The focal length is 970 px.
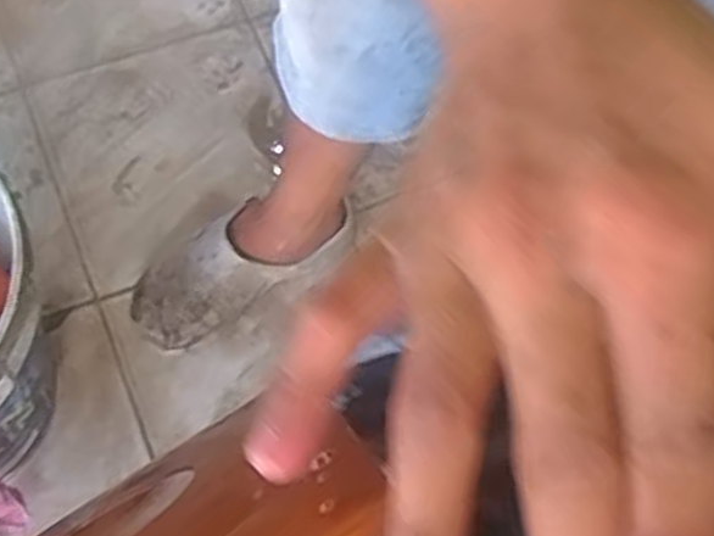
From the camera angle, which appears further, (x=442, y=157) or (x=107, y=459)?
(x=107, y=459)

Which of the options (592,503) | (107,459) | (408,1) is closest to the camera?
(592,503)

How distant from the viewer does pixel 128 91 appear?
3.983 ft

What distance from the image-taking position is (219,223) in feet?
3.534

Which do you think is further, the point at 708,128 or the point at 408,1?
the point at 408,1

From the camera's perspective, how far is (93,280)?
110.2 centimetres

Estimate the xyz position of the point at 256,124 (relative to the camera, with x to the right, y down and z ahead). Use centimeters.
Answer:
(-12.6, -17.9, 121.1)

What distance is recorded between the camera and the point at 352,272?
231mm

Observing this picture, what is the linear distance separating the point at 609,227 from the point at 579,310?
18mm

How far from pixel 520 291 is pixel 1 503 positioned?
81.0cm

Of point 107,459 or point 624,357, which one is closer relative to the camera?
point 624,357

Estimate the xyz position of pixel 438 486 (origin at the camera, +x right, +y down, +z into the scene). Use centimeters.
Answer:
(1.7, 4.5, 20.4)

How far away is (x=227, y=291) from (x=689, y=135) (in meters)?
0.867

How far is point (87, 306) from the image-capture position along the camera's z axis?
1.087 metres

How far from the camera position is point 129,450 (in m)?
1.032

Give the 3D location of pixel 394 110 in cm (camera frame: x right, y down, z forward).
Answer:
(3.1, -13.4, 83.8)

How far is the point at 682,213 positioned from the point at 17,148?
1.085 metres

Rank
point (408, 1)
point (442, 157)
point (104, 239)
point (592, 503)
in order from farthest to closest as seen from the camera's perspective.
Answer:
1. point (104, 239)
2. point (408, 1)
3. point (442, 157)
4. point (592, 503)

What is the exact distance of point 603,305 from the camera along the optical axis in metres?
0.200

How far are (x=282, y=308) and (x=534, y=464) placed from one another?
0.929m

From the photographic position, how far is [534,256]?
0.672 feet

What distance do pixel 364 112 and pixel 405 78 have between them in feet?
0.177

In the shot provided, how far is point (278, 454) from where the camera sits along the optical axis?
22.2 centimetres
